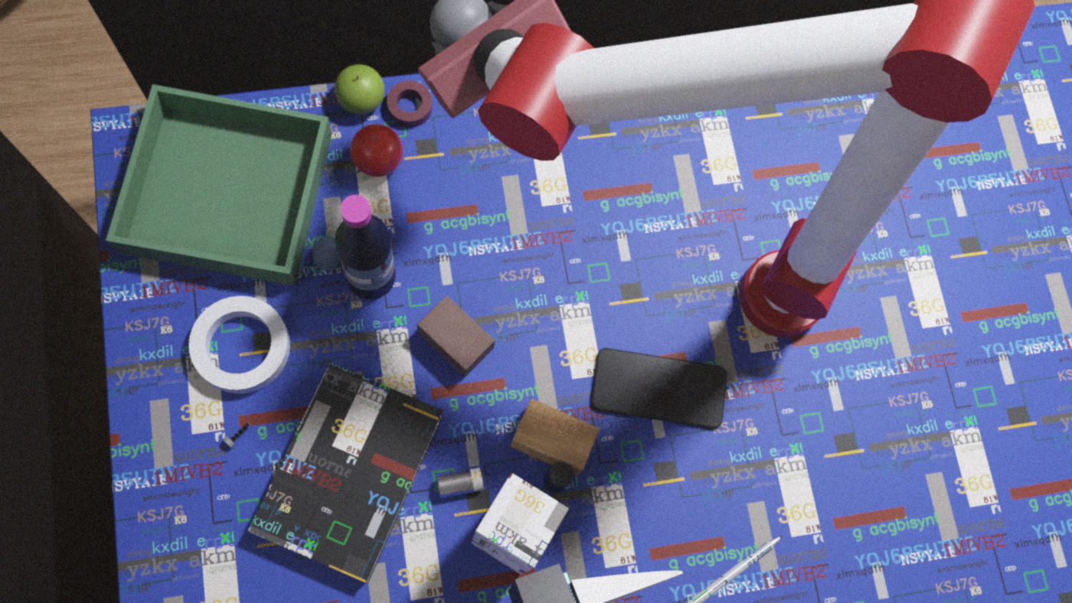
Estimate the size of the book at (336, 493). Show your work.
Real size ~ 20.8 cm
Opposite edges: (308, 557), (384, 386)
Apparent size = sqrt((384 - 308)**2 + (557 - 386)**2) = 187 px
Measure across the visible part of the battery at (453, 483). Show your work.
Real size ~ 5.1 cm
Opposite edges: (438, 487), (482, 478)
Apparent size = sqrt((482 - 438)**2 + (487 - 478)**2) = 45 px
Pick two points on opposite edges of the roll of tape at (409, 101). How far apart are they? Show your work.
Real size ~ 6.3 cm
Opposite edges: (409, 80), (409, 127)
Apparent size = 127 - 80 = 47 px
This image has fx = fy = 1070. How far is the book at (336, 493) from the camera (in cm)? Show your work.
Distance from the camera = focal length * real size / apparent size = 1070 * 20.8 / 187 = 119.0 cm
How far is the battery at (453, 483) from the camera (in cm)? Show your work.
Distance from the camera = focal length * real size / apparent size = 1070 * 5.1 / 45 = 121.3 cm
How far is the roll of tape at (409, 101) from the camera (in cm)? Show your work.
Distance from the camera = focal length * real size / apparent size = 1070 * 6.3 / 47 = 143.4 cm
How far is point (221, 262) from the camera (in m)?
1.260
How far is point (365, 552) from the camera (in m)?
1.195
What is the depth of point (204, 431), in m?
1.248
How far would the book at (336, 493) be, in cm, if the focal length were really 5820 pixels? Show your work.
Distance from the camera = focal length * real size / apparent size = 5820 * 20.8 / 187 = 647.4 cm
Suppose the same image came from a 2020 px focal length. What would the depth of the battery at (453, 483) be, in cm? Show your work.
Distance from the camera = focal length * real size / apparent size = 2020 * 5.1 / 45 = 228.9 cm
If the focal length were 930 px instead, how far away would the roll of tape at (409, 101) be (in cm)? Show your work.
Distance from the camera = focal length * real size / apparent size = 930 * 6.3 / 47 = 124.7 cm
